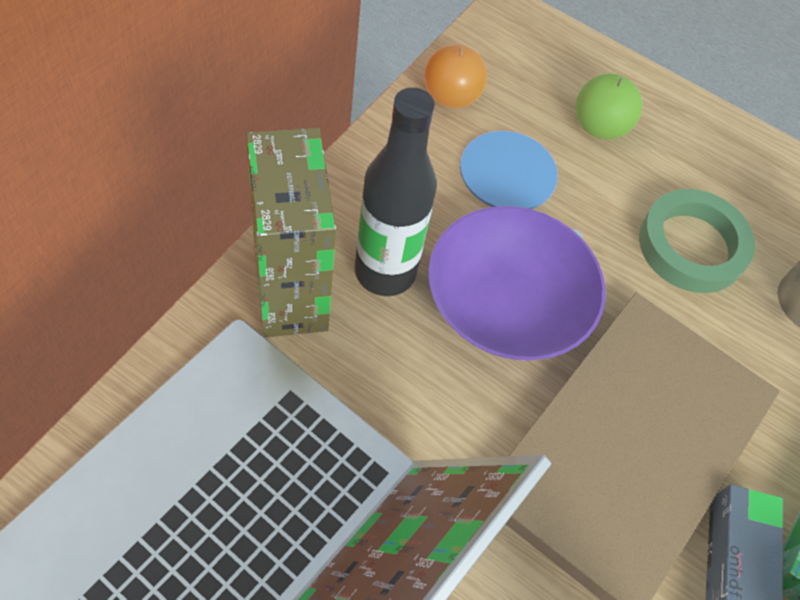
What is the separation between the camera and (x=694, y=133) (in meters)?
0.971

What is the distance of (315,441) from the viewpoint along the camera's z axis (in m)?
0.735

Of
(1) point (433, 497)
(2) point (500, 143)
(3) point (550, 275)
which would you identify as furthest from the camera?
(2) point (500, 143)

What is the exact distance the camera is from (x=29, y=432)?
1.124 m

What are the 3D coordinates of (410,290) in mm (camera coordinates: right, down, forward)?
(10, -9, 832)

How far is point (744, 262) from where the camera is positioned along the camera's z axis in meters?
0.860

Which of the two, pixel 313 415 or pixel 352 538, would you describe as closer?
pixel 352 538

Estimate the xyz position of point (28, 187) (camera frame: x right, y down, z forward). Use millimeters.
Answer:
(-360, -109, 854)

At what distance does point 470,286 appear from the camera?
0.836 meters

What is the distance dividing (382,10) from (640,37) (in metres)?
0.666

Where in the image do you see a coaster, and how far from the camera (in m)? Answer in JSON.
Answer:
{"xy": [508, 170], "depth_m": 0.912}

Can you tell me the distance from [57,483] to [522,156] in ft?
1.791

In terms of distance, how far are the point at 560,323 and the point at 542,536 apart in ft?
0.679

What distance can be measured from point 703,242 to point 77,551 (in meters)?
0.649

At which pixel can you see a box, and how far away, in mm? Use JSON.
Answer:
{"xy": [291, 230], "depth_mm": 654}

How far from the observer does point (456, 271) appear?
0.834m

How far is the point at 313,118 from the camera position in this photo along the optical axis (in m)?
1.334

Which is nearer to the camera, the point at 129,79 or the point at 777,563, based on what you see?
the point at 777,563

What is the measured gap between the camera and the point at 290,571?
2.235 feet
